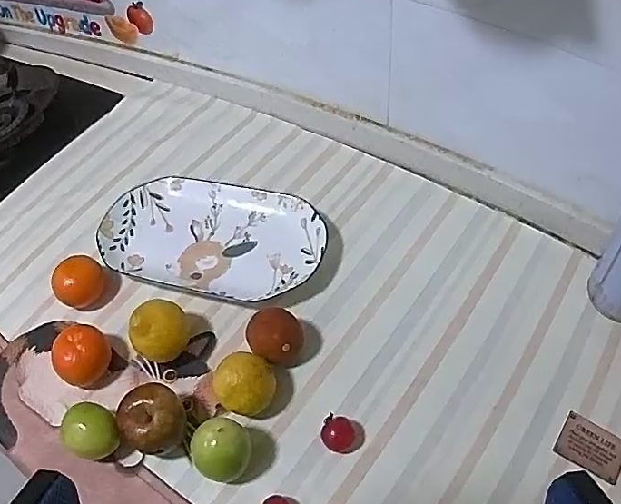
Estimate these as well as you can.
In camera coordinates, the point at [211, 151] has a depth of 751 millimeters.
In camera coordinates, the point at [599, 208] has a depth of 574 millimeters.
In camera coordinates, the point at [466, 66] has a depth of 562 millimeters.
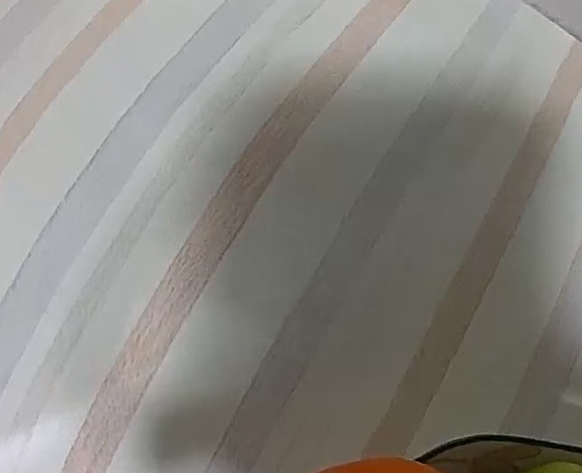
In camera coordinates, the point at [494, 418] has a depth of 168 millimeters.
In camera coordinates, the point at [403, 258] has a depth of 179 millimeters.
In camera coordinates, the point at [28, 421] has a depth of 150 millimeters.
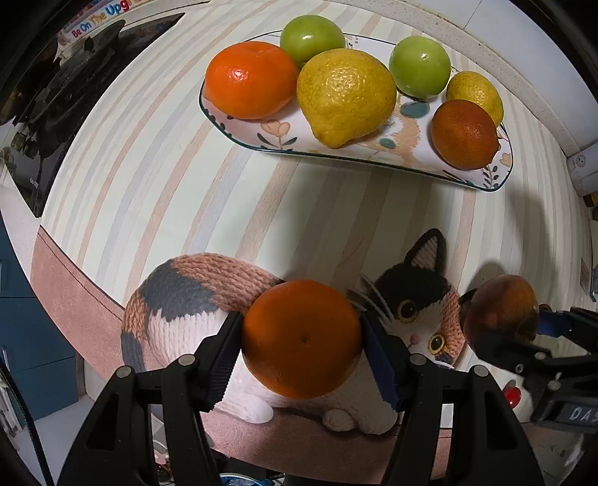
In camera coordinates, the point at [185, 95] has a depth of 157 millimeters.
In camera coordinates, the point at [400, 127] has a depth of 146 millimeters.
In camera coordinates, the point at [250, 172] has a depth of 149 millimeters.
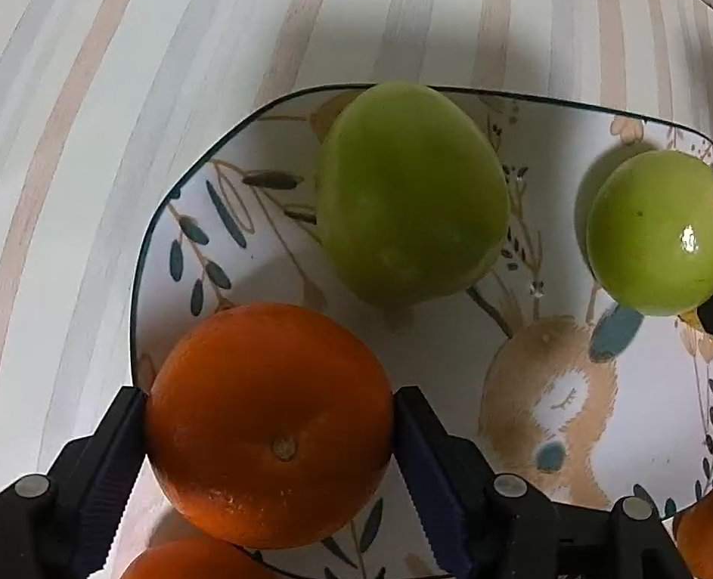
In camera coordinates, the point at [35, 354] has a depth of 141 millimeters.
In camera coordinates, the point at [86, 26] has a depth of 147 millimeters.
In camera coordinates, the point at [411, 417] has a depth of 99 millimeters.
